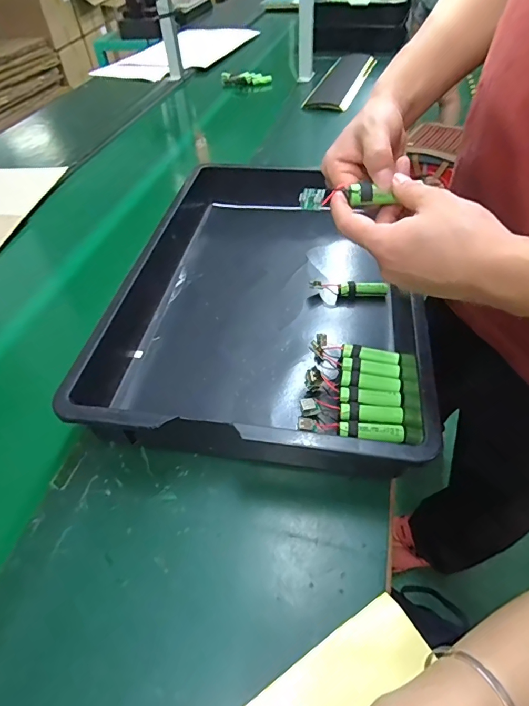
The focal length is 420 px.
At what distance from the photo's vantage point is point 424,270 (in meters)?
0.32

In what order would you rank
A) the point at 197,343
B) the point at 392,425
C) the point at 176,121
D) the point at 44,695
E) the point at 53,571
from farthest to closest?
1. the point at 176,121
2. the point at 197,343
3. the point at 392,425
4. the point at 53,571
5. the point at 44,695

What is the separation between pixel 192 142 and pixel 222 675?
1.61 m

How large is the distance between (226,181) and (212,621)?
0.69 metres

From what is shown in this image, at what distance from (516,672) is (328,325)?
0.39 m

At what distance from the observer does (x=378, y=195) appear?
37.0 cm

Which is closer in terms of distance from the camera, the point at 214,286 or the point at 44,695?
the point at 44,695

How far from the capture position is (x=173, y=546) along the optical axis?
38.2cm

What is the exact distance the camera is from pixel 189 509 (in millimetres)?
404

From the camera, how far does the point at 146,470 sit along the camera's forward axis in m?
0.43

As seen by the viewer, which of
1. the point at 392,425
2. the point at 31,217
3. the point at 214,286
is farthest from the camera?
the point at 31,217

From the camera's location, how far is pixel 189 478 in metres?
0.42

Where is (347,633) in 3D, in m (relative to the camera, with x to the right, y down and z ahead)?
(0.066, 0.222, 0.331)

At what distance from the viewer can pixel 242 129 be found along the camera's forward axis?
1424mm

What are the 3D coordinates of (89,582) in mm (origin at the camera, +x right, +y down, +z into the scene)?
(-153, 200, 365)

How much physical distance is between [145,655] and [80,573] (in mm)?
93

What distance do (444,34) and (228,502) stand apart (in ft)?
1.63

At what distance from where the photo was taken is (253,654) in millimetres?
332

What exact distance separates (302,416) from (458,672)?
243mm

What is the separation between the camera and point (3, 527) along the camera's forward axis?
22.02 inches

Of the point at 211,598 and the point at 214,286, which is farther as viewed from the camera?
the point at 214,286

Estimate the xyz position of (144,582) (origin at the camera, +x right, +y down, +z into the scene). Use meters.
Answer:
(-0.104, 0.199, 0.362)

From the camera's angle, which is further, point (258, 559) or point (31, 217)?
point (31, 217)
